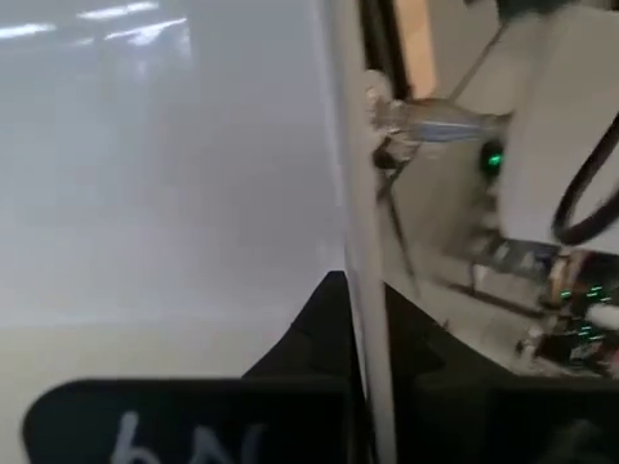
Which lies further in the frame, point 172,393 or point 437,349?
point 437,349

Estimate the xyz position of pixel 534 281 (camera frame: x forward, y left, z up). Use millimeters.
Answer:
(3391, -1827, -403)

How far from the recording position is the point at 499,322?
140.11 inches

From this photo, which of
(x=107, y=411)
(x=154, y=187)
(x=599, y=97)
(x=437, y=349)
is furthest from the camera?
(x=599, y=97)

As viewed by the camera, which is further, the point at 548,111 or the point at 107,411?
the point at 548,111

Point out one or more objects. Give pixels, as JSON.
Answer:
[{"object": "white wall", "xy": [350, 193]}]

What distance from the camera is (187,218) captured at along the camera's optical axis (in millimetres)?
219

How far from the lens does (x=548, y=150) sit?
0.39m

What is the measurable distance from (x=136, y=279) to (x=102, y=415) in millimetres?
212

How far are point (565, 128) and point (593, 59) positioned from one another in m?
0.06

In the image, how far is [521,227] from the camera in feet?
1.44

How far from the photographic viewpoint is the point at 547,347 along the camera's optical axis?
3.28 m

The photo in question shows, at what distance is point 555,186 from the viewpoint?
398mm

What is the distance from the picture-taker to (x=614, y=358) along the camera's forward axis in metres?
2.90

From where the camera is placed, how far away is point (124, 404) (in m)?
0.04

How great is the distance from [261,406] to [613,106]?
0.43m

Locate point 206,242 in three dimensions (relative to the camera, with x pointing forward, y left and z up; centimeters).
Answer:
(22.3, 5.5, -0.6)

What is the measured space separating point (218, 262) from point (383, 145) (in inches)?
22.45
